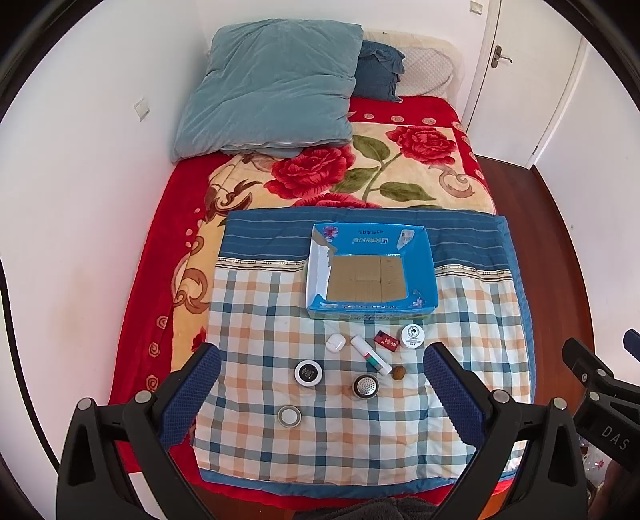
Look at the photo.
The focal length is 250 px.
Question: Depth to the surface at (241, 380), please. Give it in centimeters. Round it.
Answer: 59 cm

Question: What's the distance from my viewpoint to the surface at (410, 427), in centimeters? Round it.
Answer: 50 cm

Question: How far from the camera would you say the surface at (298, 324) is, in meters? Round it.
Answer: 0.65 m

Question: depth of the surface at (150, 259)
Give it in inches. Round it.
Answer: 32 in

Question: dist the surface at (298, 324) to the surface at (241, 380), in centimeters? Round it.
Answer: 23 cm

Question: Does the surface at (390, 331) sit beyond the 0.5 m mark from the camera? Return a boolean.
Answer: true

